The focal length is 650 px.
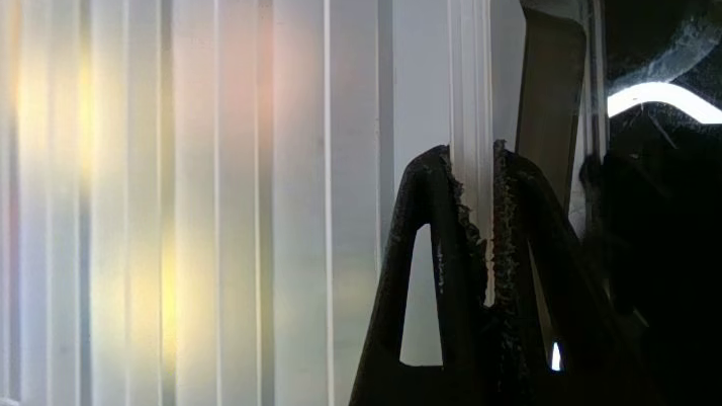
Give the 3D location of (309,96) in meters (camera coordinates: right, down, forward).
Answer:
(-0.015, -0.030, 0.187)

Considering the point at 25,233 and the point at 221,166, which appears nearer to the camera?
the point at 221,166

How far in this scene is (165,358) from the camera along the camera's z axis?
0.697 feet

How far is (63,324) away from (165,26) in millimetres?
107

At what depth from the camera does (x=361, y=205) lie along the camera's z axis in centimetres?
18.0

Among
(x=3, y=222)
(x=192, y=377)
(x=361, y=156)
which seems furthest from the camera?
(x=3, y=222)

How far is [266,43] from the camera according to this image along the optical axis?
19.1cm

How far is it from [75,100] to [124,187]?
0.115 feet

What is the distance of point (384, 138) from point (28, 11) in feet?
0.458

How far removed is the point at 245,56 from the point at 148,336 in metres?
0.095

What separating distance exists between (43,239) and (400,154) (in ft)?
0.448

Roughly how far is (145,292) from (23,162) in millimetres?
67

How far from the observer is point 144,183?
21.4 cm

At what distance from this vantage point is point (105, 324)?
222 millimetres

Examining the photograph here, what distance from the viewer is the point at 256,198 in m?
0.197

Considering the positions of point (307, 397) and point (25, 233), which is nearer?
point (307, 397)

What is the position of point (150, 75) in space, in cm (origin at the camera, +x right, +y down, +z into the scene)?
(-6.6, -4.0, 21.0)

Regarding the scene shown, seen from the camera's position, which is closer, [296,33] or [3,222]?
[296,33]

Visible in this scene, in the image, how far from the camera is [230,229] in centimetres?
20.1

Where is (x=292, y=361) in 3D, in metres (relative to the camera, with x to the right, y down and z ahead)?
(-0.020, 0.046, 0.191)

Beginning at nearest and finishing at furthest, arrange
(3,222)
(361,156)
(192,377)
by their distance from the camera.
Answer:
1. (361,156)
2. (192,377)
3. (3,222)

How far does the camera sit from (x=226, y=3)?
0.642 feet

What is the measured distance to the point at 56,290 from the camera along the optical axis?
231mm
